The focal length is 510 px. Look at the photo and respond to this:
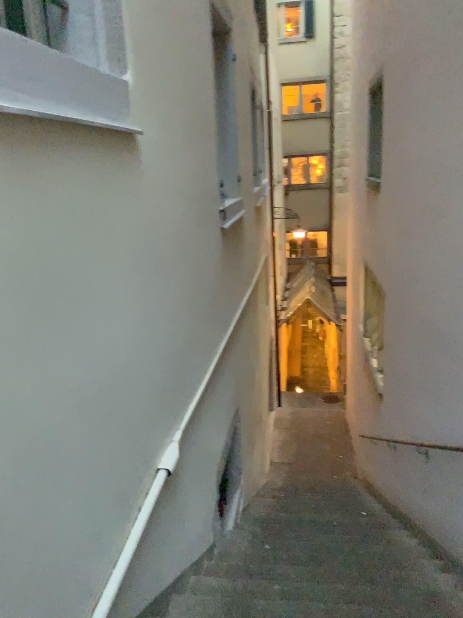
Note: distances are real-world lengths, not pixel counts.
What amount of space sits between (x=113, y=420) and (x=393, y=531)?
317cm

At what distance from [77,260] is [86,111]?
1.62ft

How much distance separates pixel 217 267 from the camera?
4.19 metres

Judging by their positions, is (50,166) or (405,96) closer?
(50,166)

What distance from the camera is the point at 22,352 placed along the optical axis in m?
1.29

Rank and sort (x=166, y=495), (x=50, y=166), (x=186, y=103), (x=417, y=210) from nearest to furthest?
1. (x=50, y=166)
2. (x=166, y=495)
3. (x=186, y=103)
4. (x=417, y=210)

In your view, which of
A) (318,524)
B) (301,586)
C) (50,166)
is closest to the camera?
(50,166)

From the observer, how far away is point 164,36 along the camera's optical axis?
8.84 ft

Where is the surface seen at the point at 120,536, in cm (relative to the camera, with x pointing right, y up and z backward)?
(-43, -90, -198)

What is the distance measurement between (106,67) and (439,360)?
9.72 feet

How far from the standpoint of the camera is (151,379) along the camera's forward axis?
2.41 meters

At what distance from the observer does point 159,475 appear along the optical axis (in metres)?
2.47

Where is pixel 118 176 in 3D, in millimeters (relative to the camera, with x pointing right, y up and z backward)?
(-435, 487, -1980)

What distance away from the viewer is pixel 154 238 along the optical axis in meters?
2.43

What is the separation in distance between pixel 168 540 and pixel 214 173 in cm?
277

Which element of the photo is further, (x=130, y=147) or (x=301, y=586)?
(x=301, y=586)

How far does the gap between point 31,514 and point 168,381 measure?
1.39 meters

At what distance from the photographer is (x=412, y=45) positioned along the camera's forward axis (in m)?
4.02

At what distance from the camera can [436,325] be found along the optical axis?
12.2 feet

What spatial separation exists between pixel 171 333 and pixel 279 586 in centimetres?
157

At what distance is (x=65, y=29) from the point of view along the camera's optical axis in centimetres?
178

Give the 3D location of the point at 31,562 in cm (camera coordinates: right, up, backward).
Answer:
(-52, -69, -135)
